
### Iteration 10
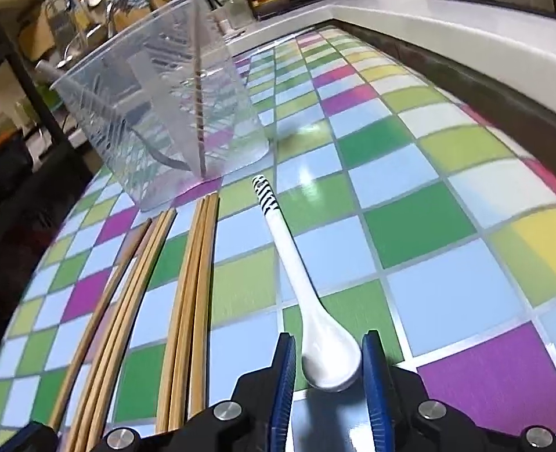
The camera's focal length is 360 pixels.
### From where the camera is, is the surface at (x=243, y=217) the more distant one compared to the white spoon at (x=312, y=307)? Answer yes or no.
Yes

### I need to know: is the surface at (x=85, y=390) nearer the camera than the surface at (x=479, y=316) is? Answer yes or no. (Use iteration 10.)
No


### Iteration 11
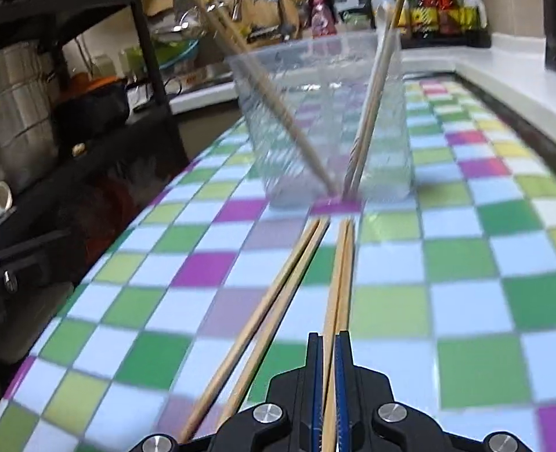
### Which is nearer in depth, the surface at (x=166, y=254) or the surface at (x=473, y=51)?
The surface at (x=166, y=254)

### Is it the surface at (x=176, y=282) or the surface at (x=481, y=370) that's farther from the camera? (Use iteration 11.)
The surface at (x=176, y=282)

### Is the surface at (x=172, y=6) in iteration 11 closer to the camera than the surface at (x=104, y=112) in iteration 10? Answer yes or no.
No

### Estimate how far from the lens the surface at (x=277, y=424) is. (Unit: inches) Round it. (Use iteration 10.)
3 in

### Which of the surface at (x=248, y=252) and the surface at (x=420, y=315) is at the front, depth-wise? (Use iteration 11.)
The surface at (x=420, y=315)

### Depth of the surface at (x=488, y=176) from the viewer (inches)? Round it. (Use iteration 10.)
6 in

